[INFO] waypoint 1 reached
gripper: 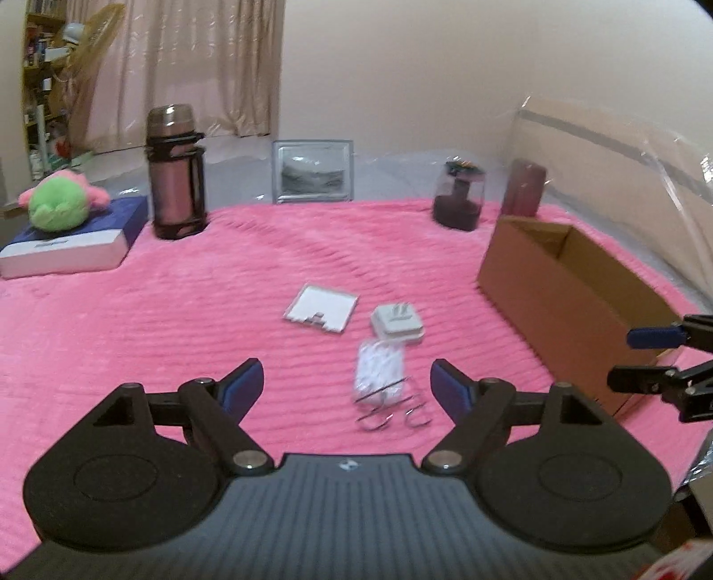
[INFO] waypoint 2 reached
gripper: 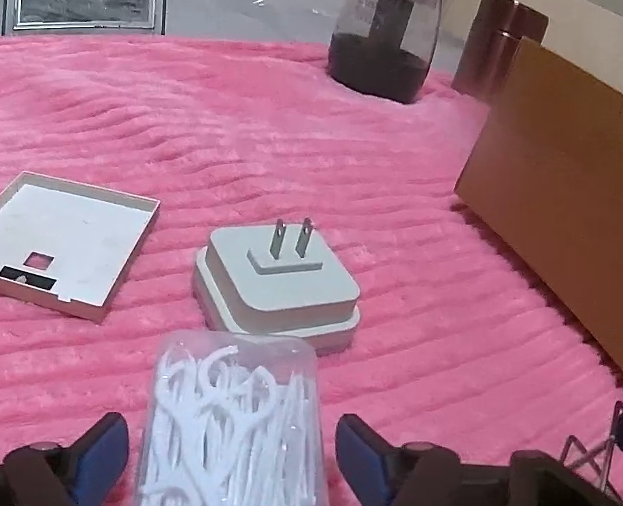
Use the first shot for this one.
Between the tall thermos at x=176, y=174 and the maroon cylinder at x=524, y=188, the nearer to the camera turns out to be the tall thermos.
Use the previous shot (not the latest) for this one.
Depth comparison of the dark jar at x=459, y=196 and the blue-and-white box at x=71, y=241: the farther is the dark jar.
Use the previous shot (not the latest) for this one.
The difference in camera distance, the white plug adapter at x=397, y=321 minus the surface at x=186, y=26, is -93.2 cm.
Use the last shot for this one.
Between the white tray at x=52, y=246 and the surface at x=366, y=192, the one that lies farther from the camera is the surface at x=366, y=192.
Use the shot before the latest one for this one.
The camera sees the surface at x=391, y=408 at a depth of 35.3 cm.
